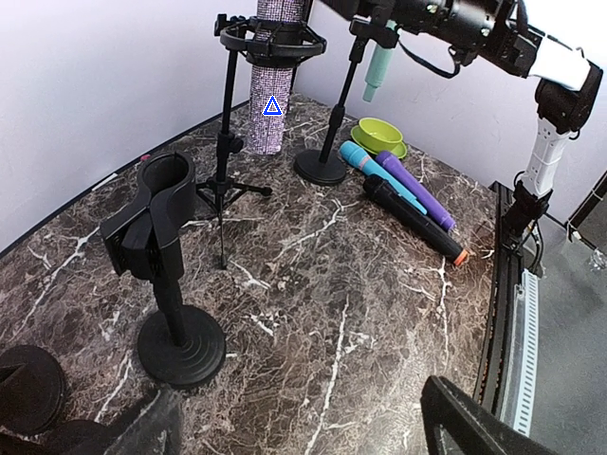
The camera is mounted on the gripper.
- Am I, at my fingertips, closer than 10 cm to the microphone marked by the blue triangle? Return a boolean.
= false
